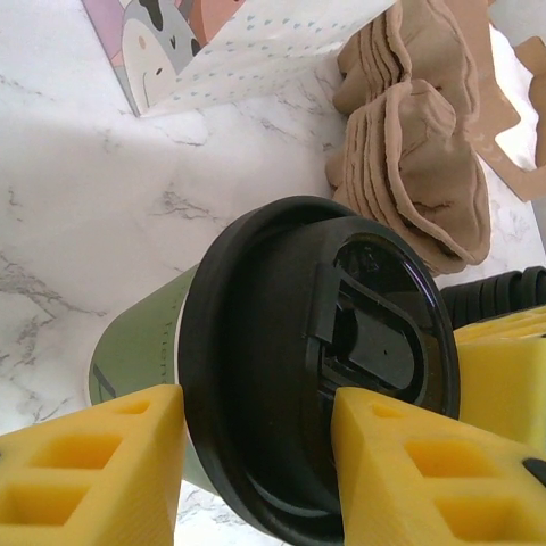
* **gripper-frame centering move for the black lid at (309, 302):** right: 1.0cm and up: 2.2cm
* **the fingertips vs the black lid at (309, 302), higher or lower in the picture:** lower
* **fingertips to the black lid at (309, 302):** 2.6cm
